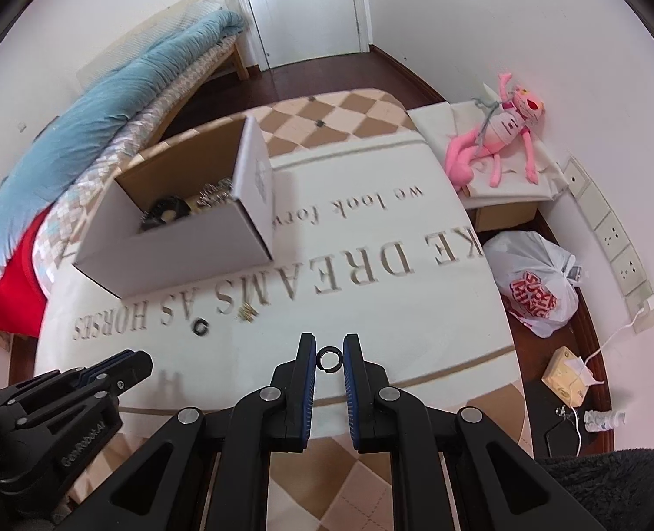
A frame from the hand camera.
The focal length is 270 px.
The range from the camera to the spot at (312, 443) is 0.136 metres.
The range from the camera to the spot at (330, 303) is 0.183 metres.
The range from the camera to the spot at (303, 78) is 1.499 metres.
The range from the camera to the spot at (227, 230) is 0.167 metres.
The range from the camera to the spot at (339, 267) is 0.196 metres.
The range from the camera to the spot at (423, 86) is 1.148 metres.
